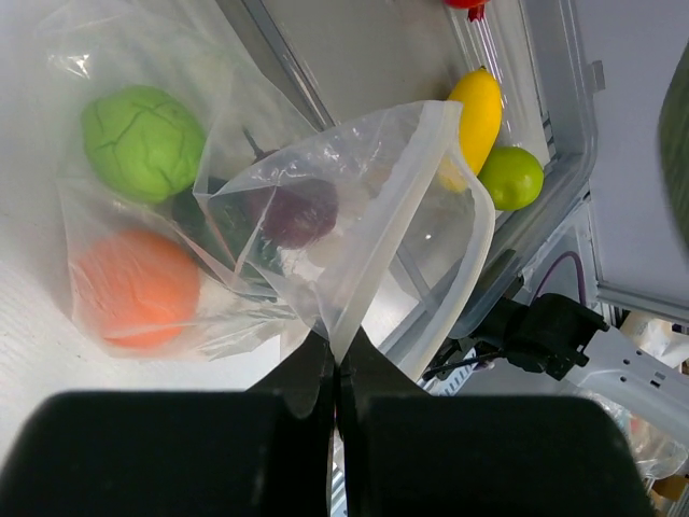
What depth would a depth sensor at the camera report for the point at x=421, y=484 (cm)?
3.0 centimeters.
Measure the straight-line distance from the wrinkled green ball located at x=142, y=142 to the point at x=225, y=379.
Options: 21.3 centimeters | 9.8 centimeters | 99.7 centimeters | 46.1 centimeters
21.3 centimeters
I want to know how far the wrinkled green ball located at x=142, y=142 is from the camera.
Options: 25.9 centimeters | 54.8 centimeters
25.9 centimeters
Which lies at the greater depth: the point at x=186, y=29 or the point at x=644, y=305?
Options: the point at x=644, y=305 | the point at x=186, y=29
the point at x=644, y=305
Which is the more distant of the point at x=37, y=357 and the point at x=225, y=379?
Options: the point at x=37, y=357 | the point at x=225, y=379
the point at x=225, y=379
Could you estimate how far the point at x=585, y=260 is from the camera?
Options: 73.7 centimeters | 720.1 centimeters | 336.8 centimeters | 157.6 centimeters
73.7 centimeters
